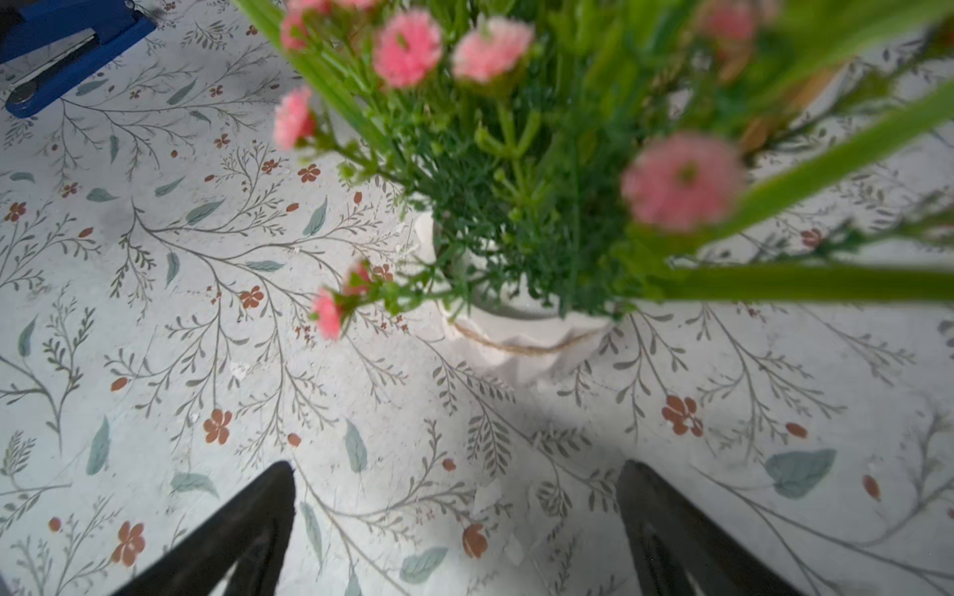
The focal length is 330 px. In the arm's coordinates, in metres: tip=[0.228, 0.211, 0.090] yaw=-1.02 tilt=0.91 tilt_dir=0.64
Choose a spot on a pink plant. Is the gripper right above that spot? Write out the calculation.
Pink plant: at (409, 38)
Going straight down, the gripper lands at: (483, 476)
Error right in the image ≈ -0.001 m
Error up in the image ≈ 0.061 m
Image right, in the arm's axes = (cos(yaw), sin(yaw)) = (cos(-1.02), sin(-1.02)) = (0.523, -0.852)
Image up, in the arm's axes = (-sin(yaw), cos(yaw)) = (0.852, 0.523)
Move = error right · image right + error up · image up = -0.001 · (0.523, -0.852) + 0.061 · (0.852, 0.523) = (0.051, 0.033) m
New position = tip + move = (0.228, 0.211) + (0.051, 0.033) = (0.279, 0.244) m
Length of the move = √(0.051² + 0.033²) = 0.061 m
Lined up (within 0.02 m)? 0.061 ≥ 0.02, so no
